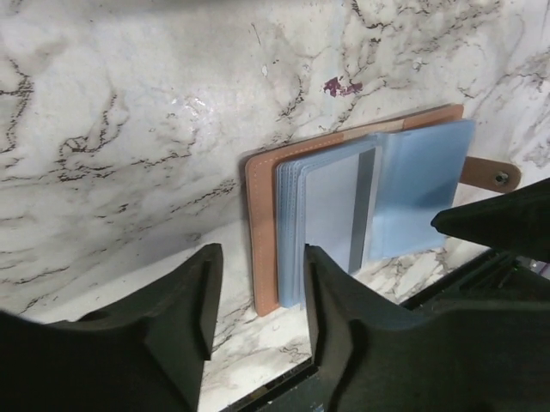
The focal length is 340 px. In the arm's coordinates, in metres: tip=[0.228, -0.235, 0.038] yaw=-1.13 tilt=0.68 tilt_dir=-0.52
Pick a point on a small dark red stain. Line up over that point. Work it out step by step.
Small dark red stain: pixel (335, 87)
Spot straight below the gripper: (235, 226)
Gap right in the picture ~ 0.058 m
Gap up in the picture ~ 0.061 m
Picture right, in the arm's axes = (cos(yaw), sin(yaw)) = (cos(-1.13), sin(-1.13)) = (0.427, -0.904)
Picture up, in the arm's axes = (-sin(yaw), cos(yaw)) = (0.904, 0.427)
Move = gap right * picture right + gap up * picture up = 0.058 * (0.427, -0.904) + 0.061 * (0.904, 0.427) = (0.080, -0.026) m
Goal = tip + move = (0.228, -0.235) + (0.080, -0.026) = (0.308, -0.261) m
Length of the move = sqrt(0.080**2 + (-0.026)**2) = 0.084 m
Already lined up (within 0.02 m)? 0.084 >= 0.02, so no
